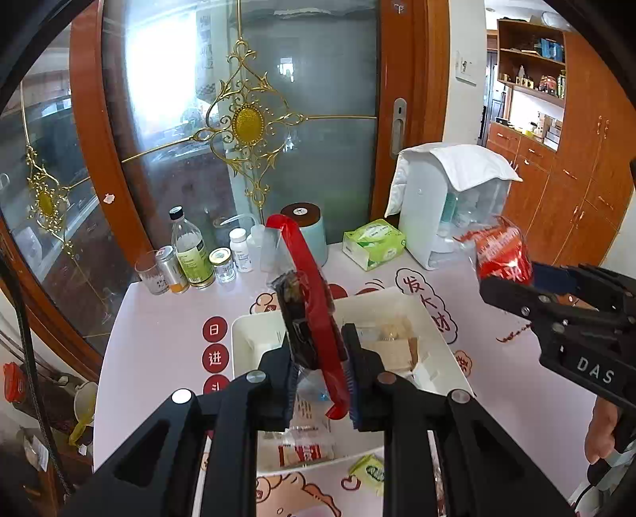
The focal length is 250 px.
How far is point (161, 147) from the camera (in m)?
0.40
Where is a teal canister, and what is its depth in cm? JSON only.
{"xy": [305, 214], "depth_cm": 51.2}
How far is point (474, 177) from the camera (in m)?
0.39
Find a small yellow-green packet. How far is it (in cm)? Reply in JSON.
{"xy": [369, 469], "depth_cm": 25.1}
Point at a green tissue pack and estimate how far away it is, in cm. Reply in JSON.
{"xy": [376, 243], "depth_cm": 54.9}
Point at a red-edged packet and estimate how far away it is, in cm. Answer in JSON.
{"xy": [500, 246], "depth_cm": 12.5}
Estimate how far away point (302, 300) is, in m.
0.08
